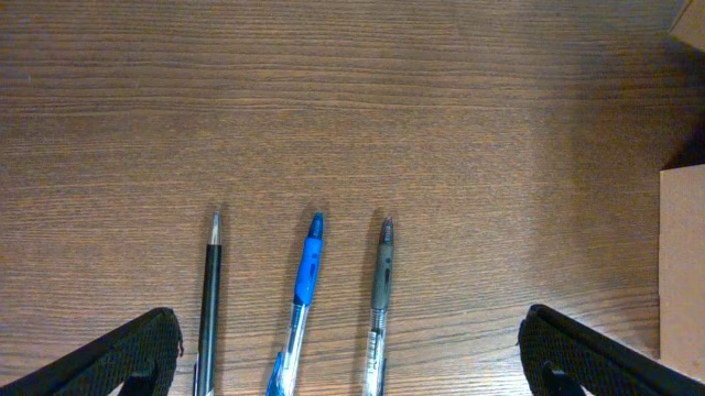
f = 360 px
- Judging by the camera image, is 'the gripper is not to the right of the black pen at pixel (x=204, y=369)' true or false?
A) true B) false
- B) false
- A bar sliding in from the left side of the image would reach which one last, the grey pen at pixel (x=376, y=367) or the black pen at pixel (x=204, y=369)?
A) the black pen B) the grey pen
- B) the grey pen
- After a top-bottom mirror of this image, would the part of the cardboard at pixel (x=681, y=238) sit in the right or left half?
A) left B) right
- B) right
